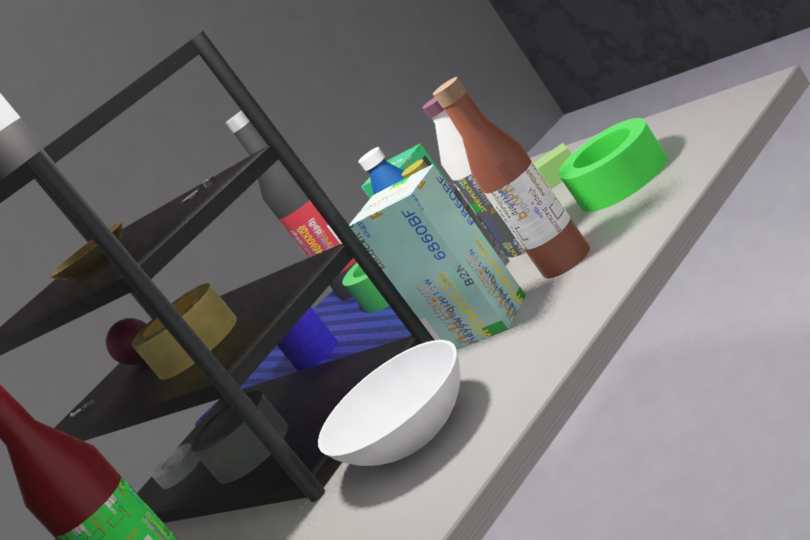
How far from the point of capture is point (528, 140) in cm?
489.9

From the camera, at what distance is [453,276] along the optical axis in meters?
1.11

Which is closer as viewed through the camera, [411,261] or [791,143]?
[411,261]

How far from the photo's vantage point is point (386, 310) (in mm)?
1422

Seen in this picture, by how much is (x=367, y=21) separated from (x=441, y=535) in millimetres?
3835

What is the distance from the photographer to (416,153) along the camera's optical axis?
147.0 centimetres

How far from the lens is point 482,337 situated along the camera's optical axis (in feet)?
3.74

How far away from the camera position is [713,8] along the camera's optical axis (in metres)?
4.15

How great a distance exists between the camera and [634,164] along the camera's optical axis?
3.985 feet

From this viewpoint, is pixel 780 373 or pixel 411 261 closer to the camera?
pixel 411 261

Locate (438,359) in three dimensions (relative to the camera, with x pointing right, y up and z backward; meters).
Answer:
(0.033, -0.088, -1.080)

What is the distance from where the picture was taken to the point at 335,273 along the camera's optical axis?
3.808 feet

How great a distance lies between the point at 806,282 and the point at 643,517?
0.74 m

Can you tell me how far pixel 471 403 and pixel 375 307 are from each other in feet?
1.41

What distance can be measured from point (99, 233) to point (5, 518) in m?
2.82

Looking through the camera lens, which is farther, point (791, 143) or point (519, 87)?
point (519, 87)

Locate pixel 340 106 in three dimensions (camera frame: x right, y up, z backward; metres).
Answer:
(-0.258, 0.652, -4.368)

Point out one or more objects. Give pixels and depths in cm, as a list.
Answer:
- ball [123,341]: 129.3 cm
- bottle [515,186]: 112.3 cm
